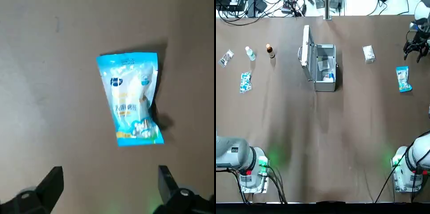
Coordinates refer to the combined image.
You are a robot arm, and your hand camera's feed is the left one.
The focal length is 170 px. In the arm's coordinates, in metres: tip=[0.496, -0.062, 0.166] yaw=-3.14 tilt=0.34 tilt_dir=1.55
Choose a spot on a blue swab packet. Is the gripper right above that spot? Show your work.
Blue swab packet: at (132, 101)
Going straight down, the gripper lands at: (117, 99)
Offset right in the image ≈ 0.025 m
Offset up in the image ≈ 0.001 m
Image right, in the arm's axes = (cos(yaw), sin(yaw)) = (cos(-3.14), sin(-3.14)) = (-1.000, -0.002)
Image up, in the arm's axes = (-sin(yaw), cos(yaw)) = (0.002, -1.000)
Move = offset right × image right + offset up × image up = 0.025 × (-1.000, -0.002) + 0.001 × (0.002, -1.000) = (-0.025, -0.001) m
New position = tip + move = (0.496, -0.062) + (-0.025, -0.001) = (0.471, -0.063) m
Length of the move = √((-0.025)² + (-0.001)²) = 0.025 m
Lined up (within 0.02 m)? 0.025 ≥ 0.02, so no
